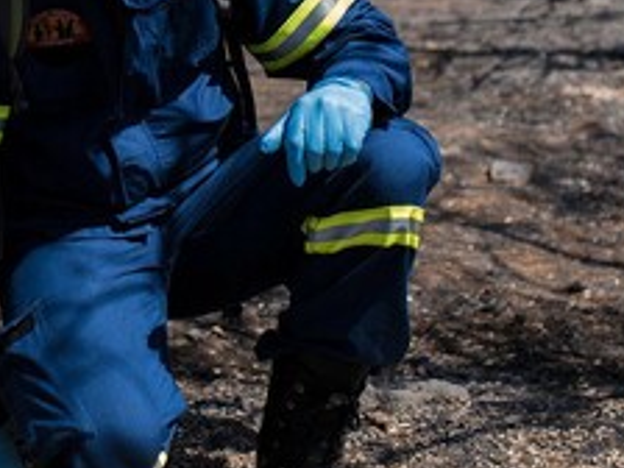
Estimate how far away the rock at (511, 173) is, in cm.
487.9
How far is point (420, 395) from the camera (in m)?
3.428
